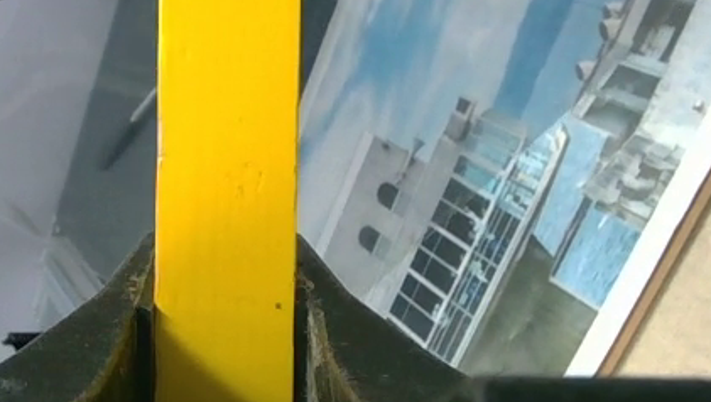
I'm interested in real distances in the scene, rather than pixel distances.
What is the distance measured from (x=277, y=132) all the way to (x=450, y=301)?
398 mm

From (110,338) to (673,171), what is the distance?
371 mm

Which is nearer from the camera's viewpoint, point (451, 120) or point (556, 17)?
point (556, 17)

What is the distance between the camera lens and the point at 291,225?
0.339 ft

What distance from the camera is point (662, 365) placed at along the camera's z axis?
40.6 cm

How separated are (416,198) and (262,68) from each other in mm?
413

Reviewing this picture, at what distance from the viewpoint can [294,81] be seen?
104mm

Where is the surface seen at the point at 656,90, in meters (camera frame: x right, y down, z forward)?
(0.155, -0.059, 0.412)

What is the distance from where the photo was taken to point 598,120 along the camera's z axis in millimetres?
432

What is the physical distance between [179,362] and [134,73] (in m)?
0.661

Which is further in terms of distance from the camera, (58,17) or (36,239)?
(36,239)

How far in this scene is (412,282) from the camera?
20.06 inches

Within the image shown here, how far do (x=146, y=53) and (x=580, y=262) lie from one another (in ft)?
1.510

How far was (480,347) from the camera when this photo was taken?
0.472m

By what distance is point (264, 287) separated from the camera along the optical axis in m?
0.102

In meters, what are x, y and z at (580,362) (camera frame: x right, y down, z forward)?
(0.120, 0.088, 0.430)

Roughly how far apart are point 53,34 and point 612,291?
65.2cm

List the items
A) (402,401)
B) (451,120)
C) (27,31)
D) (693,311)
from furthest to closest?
(27,31)
(451,120)
(693,311)
(402,401)

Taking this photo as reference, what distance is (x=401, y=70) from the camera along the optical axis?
52.9 centimetres

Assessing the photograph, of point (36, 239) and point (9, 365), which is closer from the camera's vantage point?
point (9, 365)

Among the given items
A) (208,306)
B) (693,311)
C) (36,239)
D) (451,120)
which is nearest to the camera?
(208,306)

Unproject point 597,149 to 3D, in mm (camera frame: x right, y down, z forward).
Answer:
(131, -29, 432)

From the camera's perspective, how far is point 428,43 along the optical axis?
0.514m
